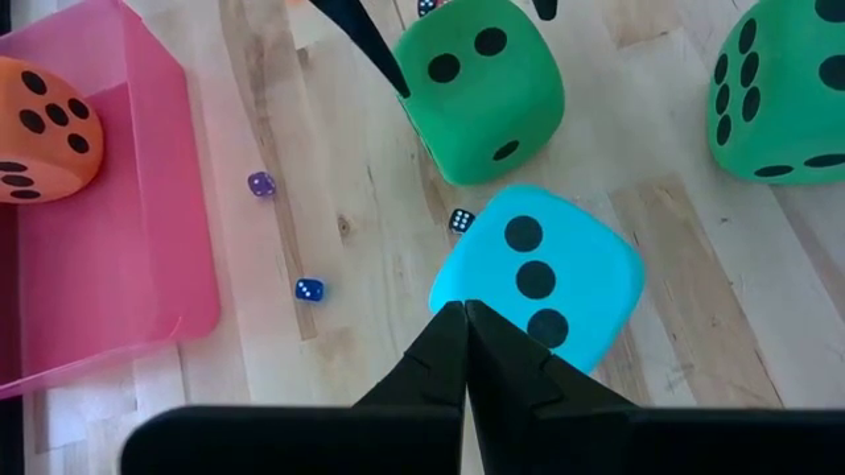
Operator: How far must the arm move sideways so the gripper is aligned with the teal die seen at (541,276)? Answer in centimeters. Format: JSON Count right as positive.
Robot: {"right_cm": 4.0}
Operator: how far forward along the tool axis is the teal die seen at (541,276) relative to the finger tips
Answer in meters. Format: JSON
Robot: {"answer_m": 0.074}
